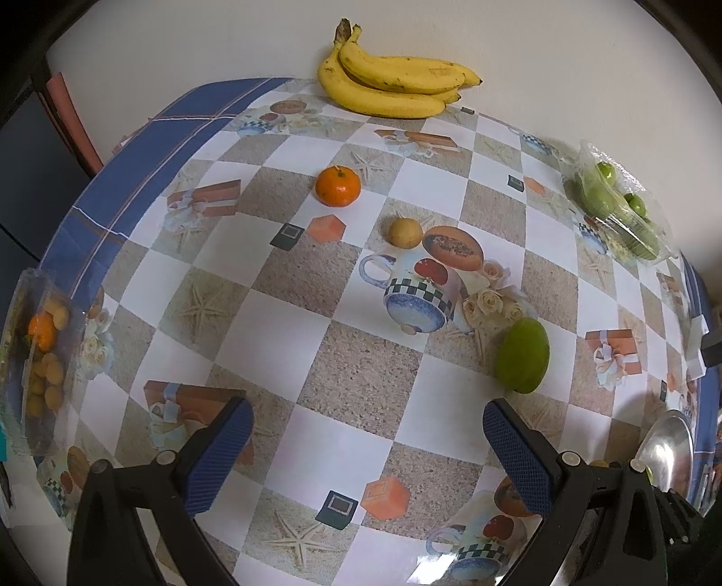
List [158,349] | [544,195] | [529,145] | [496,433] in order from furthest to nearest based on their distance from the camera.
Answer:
[529,145]
[544,195]
[158,349]
[496,433]

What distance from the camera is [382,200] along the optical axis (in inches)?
8.99

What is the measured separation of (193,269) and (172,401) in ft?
0.357

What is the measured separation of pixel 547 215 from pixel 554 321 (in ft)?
0.406

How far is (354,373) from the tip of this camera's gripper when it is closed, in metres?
0.048

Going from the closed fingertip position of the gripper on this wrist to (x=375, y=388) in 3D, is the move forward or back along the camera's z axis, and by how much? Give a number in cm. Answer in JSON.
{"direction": "forward", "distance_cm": 4.5}

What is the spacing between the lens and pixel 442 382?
0.178 metres

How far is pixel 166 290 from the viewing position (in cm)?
19.1

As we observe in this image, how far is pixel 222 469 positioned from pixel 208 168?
0.304 metres

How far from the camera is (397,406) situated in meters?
0.172

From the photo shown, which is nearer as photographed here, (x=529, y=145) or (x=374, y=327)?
(x=374, y=327)

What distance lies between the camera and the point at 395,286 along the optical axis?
0.658 feet

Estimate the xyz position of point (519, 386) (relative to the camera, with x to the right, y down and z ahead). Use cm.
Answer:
(9.8, 4.4, 15.5)

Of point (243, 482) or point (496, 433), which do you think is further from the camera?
point (243, 482)

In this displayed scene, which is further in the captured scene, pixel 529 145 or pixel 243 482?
pixel 529 145

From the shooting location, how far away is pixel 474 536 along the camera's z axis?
0.452 ft

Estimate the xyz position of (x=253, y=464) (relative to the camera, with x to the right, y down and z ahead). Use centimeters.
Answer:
(-7.3, 9.6, 15.2)

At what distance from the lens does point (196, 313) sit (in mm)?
186

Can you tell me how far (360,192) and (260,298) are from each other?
127mm

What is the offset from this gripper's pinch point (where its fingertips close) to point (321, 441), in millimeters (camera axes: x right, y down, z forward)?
(-28, 44, 31)

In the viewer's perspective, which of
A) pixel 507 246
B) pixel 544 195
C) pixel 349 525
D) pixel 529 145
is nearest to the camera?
pixel 349 525

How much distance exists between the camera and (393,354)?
184 millimetres

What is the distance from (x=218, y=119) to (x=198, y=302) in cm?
30.5

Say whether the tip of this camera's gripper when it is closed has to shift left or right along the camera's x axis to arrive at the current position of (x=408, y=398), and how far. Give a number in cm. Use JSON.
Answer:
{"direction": "right", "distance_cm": 2.8}

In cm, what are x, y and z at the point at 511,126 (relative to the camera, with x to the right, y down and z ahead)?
(22.2, -29.3, 30.6)

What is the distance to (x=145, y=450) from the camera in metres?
0.145

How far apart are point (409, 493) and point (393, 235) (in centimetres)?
18.1
